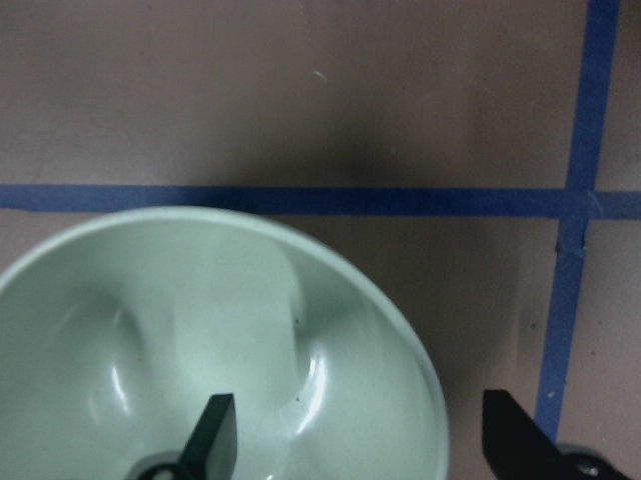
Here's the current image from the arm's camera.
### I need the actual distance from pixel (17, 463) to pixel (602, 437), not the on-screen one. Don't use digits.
Twenty-one centimetres.

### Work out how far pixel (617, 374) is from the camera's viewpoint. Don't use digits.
Seventeen centimetres.

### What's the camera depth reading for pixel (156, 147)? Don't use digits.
Sixteen centimetres.

